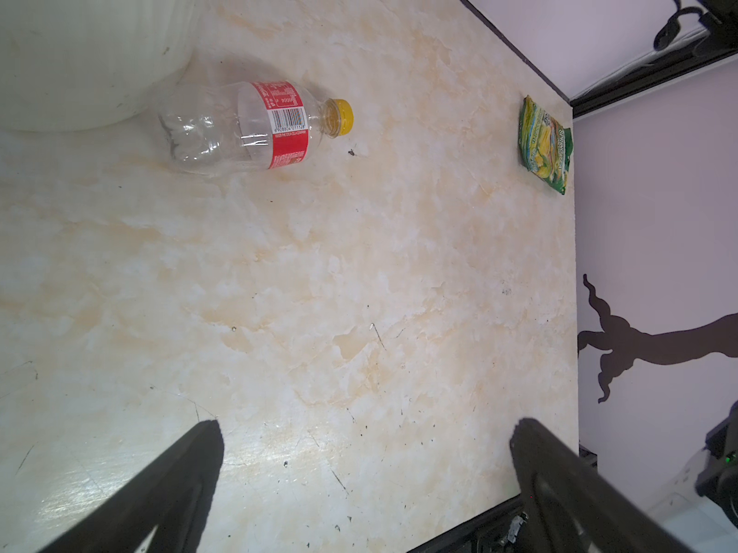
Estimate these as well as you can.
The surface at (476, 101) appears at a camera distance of 476mm.
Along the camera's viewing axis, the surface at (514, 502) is 487mm out.
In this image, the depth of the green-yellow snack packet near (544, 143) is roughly 554mm.
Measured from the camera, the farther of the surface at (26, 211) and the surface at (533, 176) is the surface at (533, 176).
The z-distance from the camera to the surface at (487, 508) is 454mm.
